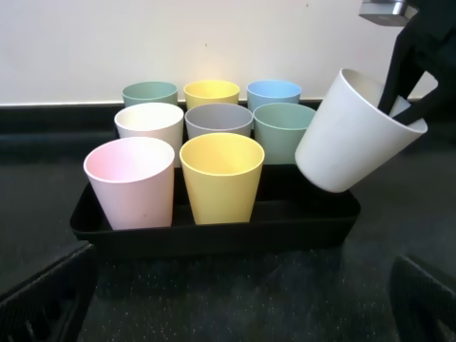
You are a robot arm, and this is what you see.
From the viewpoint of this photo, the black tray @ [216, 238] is 27.8 centimeters away.
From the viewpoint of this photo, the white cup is 22.2 centimeters away.
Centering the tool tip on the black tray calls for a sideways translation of 2.0 centimeters left.
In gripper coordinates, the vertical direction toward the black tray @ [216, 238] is down.
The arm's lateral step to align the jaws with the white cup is 7.8 centimeters right.
